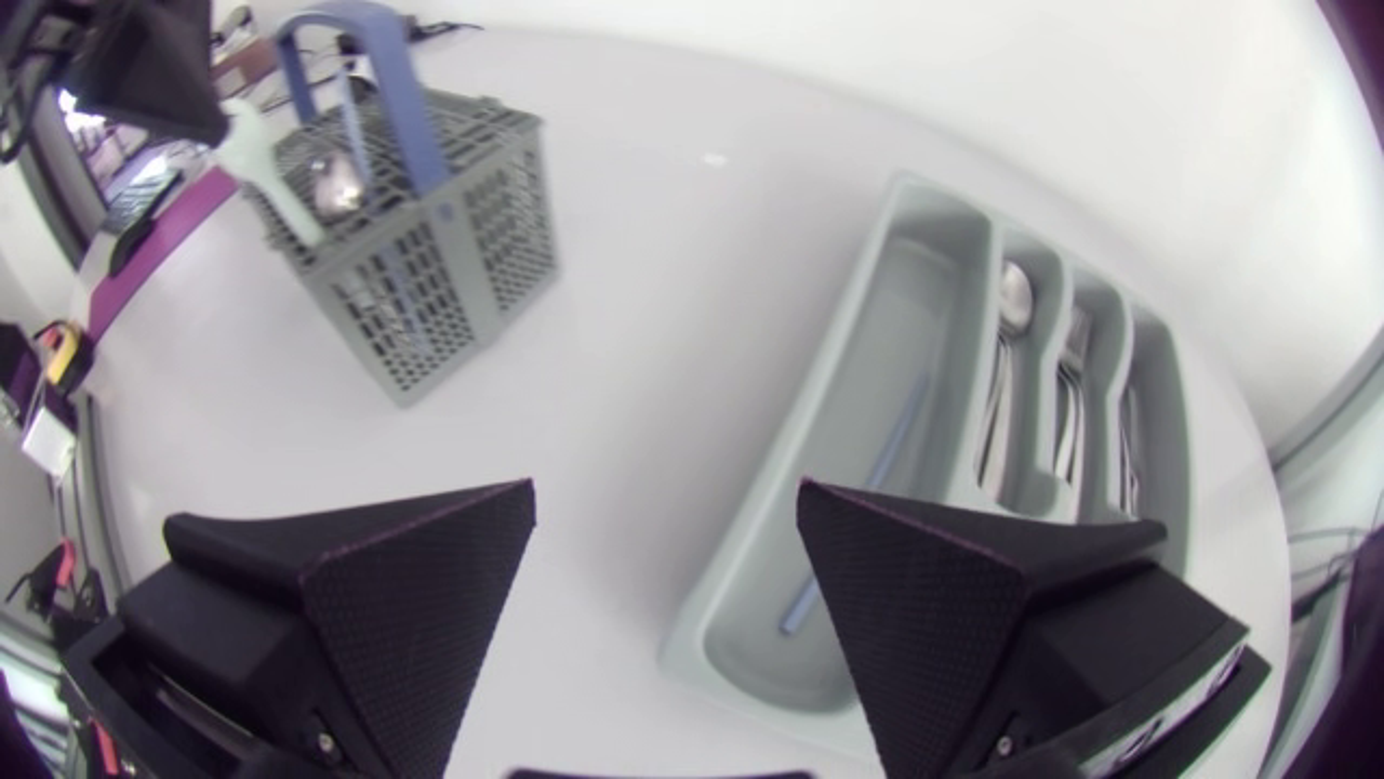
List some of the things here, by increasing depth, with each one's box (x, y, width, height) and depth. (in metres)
1. metal spoon: [311, 149, 54, 74], 0.177 m
2. gray plastic cutlery basket: [244, 2, 312, 403], 0.218 m
3. metal fork: [1053, 307, 39, 208], 0.239 m
4. metal spoon: [977, 262, 57, 238], 0.292 m
5. gray cutlery tray: [660, 175, 534, 585], 0.317 m

